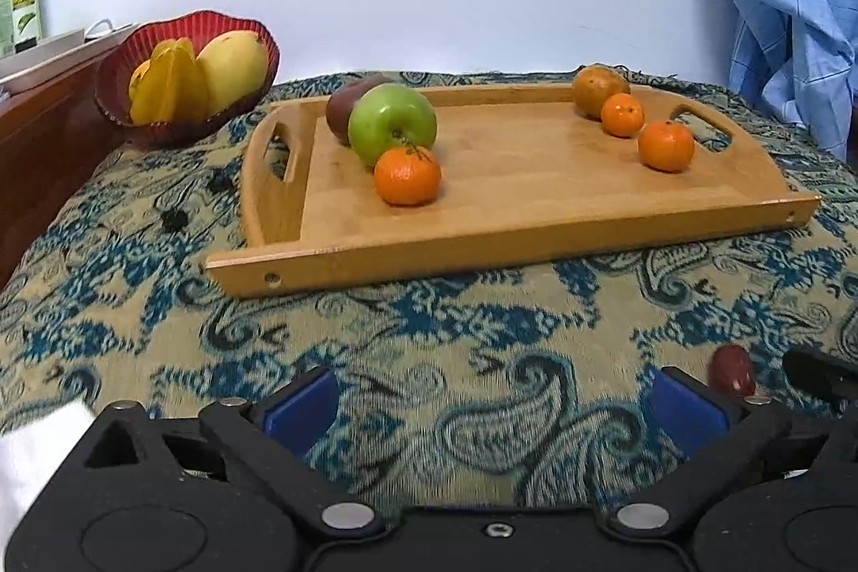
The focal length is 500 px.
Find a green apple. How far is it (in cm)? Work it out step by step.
Position in the image: (393, 114)
Opposite edges: (348, 135), (433, 107)
Span in the image = √((433 − 348)² + (135 − 107)²) = 89 px
Physical span ≈ 5.6 cm
Distance = focal length × physical span ÷ span in the image = 500 × 5.6 ÷ 89 = 31.5 cm
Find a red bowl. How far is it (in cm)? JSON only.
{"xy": [199, 26], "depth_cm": 49.7}
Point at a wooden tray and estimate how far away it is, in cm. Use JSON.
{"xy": [536, 184], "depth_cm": 32.3}
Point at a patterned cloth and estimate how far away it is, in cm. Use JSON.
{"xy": [506, 385], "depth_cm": 20.3}
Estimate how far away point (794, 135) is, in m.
0.532
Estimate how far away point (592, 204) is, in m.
0.305
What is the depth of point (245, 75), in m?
0.427
